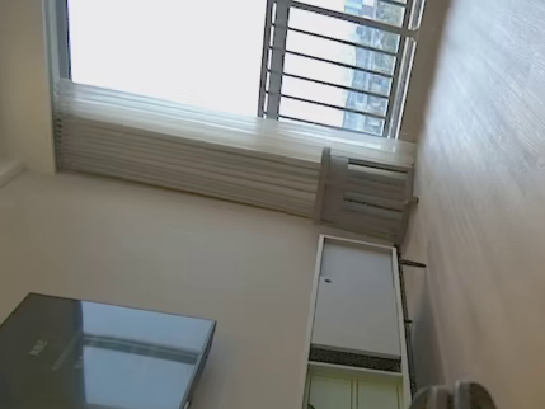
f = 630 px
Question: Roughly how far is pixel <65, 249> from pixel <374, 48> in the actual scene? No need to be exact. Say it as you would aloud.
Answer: two hundred six centimetres

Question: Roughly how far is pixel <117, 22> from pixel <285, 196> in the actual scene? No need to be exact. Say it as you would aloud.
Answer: one hundred fifty-one centimetres

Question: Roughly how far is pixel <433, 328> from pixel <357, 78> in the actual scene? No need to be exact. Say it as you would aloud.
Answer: two hundred three centimetres

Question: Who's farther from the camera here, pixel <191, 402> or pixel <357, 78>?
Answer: pixel <357, 78>

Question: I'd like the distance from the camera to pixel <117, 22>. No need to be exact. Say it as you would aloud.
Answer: four hundred thirty-six centimetres

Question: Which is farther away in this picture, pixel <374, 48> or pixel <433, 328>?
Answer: pixel <374, 48>

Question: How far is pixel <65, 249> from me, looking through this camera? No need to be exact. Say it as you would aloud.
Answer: three hundred forty-two centimetres

